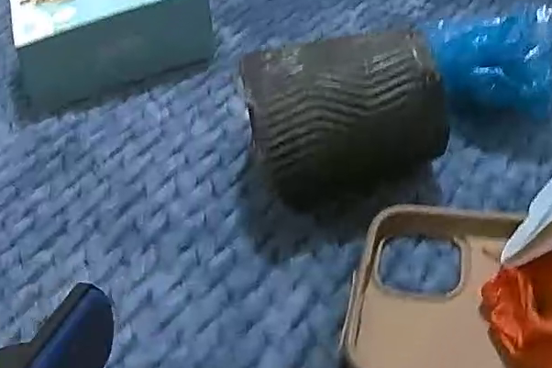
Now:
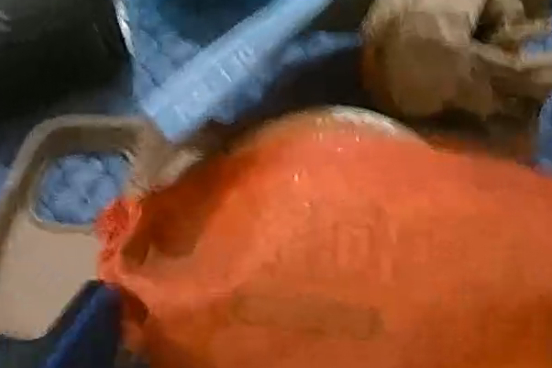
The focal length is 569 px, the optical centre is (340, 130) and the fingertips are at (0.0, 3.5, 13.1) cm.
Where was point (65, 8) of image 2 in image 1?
[412, 114]
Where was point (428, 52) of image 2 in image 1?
out of view
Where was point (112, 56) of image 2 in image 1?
[421, 156]
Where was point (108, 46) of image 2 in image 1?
[430, 148]
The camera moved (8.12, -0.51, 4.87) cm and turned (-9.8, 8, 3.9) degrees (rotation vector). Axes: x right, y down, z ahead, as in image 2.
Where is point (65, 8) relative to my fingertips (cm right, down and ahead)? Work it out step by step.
In image 1: (412, 114)
Lens distortion: too large to triangulate
Depth by eye ≈ 16.0 cm
Right of the camera ≈ -8.6 cm
Down from the camera ≈ -3.8 cm
Offset = (right, down, depth) - fingertips = (-8.6, -3.8, 16.0) - (0.0, 3.5, 13.1) = (-8.6, -7.3, 2.9) cm
Between the fingers? no
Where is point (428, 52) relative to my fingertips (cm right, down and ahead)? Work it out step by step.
In image 1: out of view, so can't triangulate
Depth by eye ≈ 13.9 cm
Right of the camera = (x - centre x) × depth / focal length = (428 - 340) × 13.9 / 569 = 2.1 cm
Down from the camera = (y - centre y) × depth / focal length = (52 - 130) × 13.9 / 569 = -1.9 cm
Offset = (right, down, depth) - fingertips = (2.1, -1.9, 13.9) - (0.0, 3.5, 13.1) = (2.1, -5.4, 0.8) cm
Between the fingers? no
